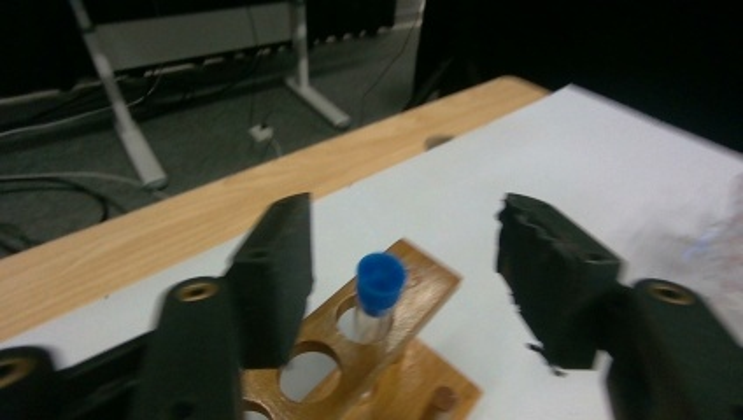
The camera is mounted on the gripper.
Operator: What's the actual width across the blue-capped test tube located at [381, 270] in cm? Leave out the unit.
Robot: 1.3
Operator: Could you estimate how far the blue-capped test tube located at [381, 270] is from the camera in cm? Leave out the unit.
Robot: 12.3
